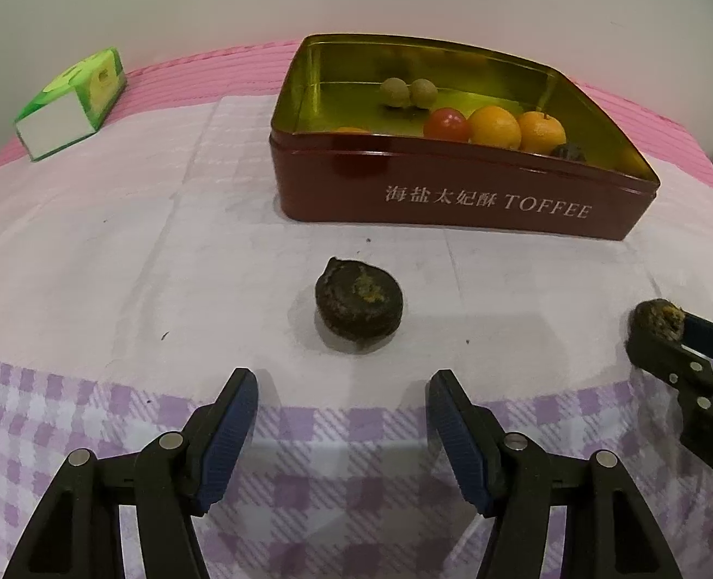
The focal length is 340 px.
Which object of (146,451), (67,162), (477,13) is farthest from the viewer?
(477,13)

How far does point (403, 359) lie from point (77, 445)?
149 millimetres

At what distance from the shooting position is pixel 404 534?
3.65 inches

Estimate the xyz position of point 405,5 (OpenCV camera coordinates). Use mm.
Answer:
(62, -331, 283)

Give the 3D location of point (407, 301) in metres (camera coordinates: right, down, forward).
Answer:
(0.022, 0.005, 0.143)

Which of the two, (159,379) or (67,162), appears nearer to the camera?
(159,379)

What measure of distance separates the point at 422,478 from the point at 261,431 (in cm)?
6.1

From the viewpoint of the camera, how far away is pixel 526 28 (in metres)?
0.29

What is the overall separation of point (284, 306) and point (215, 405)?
0.06 m

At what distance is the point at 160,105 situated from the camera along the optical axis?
244 millimetres

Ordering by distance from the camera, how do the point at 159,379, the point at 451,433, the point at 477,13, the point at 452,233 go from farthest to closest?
the point at 477,13 > the point at 452,233 > the point at 159,379 > the point at 451,433

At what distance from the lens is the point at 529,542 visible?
0.141ft

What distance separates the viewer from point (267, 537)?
0.292ft

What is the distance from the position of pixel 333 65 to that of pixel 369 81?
0.116 feet

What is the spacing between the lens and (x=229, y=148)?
199mm

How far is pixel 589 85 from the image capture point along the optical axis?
0.33 metres

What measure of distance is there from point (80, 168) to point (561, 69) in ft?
1.88

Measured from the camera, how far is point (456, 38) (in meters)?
0.32

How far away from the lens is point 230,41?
0.31 meters

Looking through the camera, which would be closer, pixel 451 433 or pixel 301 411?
pixel 451 433

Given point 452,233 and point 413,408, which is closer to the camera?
point 413,408

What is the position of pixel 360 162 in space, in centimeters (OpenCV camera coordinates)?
(0.2, -5.4, 13.5)

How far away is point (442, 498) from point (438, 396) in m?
0.04
